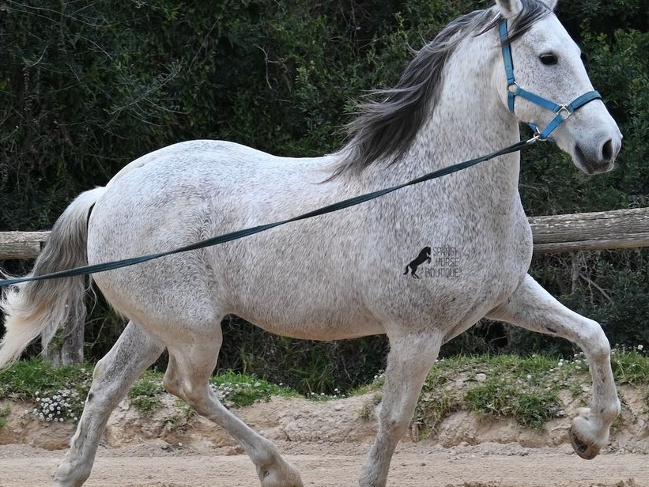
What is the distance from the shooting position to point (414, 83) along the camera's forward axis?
892 cm

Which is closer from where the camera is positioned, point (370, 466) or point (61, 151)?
point (370, 466)

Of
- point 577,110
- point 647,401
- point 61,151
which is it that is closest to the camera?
point 577,110

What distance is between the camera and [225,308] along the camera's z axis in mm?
9305

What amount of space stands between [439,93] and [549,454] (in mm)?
5050

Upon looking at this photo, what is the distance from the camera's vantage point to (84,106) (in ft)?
68.6

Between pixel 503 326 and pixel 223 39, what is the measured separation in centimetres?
461

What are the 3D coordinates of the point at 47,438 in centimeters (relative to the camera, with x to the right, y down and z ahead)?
(-204, 143, 1492)

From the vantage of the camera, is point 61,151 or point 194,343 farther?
point 61,151

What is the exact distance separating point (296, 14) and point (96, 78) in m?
3.54

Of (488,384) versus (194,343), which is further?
(488,384)

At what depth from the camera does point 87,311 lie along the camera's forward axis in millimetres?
20651

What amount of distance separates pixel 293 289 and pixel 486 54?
4.31 ft

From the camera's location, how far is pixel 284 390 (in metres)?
16.1

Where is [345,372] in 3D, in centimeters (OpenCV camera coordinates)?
(23, 137, 2143)

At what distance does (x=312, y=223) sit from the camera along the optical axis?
8.71 meters

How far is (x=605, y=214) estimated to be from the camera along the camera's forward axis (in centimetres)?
1572

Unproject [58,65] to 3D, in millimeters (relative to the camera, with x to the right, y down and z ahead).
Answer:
(-2693, -1807, 20634)

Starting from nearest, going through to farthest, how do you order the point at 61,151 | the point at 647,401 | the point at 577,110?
the point at 577,110 < the point at 647,401 < the point at 61,151

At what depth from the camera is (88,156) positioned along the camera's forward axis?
21.6m

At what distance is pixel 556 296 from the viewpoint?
21756 mm

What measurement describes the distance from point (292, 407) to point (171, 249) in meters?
6.13

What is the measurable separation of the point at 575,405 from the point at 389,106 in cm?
519
